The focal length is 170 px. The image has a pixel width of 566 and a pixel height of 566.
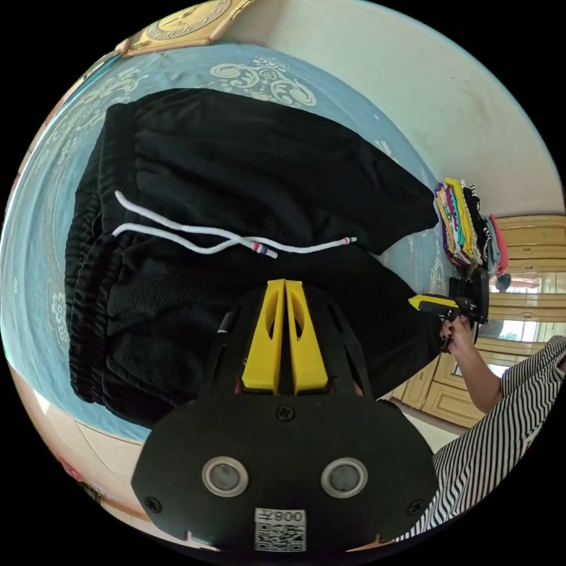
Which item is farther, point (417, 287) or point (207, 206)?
point (417, 287)

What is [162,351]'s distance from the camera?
166mm

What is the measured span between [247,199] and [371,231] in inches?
11.18

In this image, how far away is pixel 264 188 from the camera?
0.224 m

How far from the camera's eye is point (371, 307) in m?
0.330

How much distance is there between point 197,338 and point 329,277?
22.5cm

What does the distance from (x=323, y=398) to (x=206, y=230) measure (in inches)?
8.66

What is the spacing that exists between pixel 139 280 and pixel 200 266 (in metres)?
0.082

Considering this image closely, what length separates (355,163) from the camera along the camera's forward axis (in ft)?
1.104

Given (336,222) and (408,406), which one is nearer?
(336,222)

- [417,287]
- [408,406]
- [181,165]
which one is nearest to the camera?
[181,165]

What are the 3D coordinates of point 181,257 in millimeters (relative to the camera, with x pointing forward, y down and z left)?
(187, -40, 134)

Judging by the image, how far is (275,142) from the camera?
0.234m

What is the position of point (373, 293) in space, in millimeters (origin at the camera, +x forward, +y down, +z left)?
(331, 13, -192)

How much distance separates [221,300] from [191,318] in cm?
4.4

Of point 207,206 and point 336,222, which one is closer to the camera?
point 207,206

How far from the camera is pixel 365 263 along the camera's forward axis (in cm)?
31.3

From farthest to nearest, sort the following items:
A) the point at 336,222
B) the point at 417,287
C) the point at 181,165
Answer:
the point at 417,287
the point at 336,222
the point at 181,165

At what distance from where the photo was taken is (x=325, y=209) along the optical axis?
0.278 meters

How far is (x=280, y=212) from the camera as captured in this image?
240 mm

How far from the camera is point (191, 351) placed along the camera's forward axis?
0.605 ft

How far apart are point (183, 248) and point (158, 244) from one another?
0.111 ft

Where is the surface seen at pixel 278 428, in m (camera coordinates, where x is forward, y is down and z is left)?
(0.043, 0.046, 0.002)
